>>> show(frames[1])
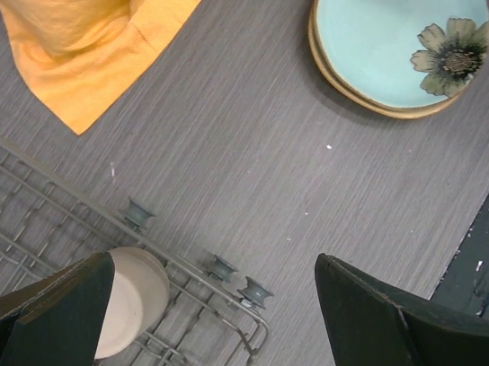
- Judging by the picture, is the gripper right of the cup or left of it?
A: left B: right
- B: right
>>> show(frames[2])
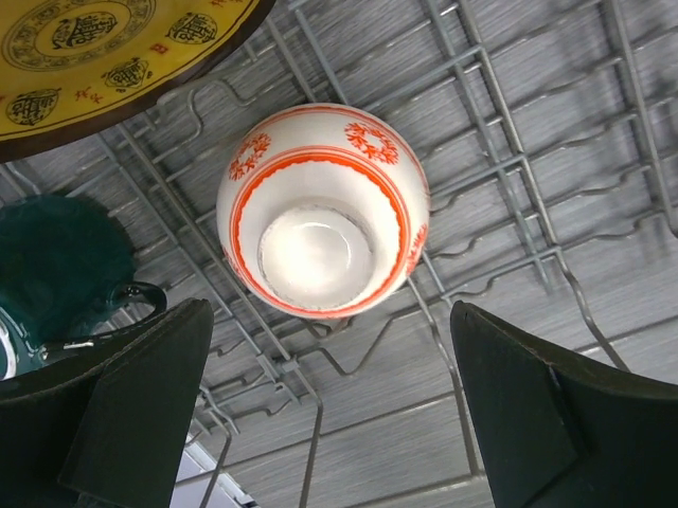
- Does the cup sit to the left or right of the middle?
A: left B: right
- A: left
